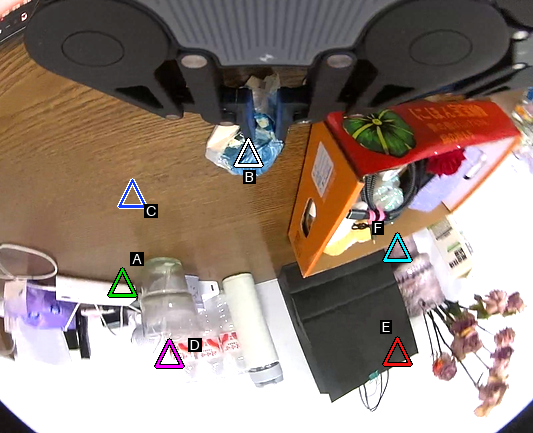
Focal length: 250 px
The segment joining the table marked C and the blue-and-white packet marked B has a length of 0.123 m.
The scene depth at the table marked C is 0.195 m.
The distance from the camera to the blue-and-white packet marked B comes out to 0.139 m.
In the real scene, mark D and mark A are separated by 0.258 m, point to point.
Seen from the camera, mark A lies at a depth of 0.357 m.
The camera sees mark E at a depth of 0.415 m.
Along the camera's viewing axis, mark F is 0.562 m out.
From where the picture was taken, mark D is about 0.471 m away.
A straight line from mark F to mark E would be 0.268 m long.
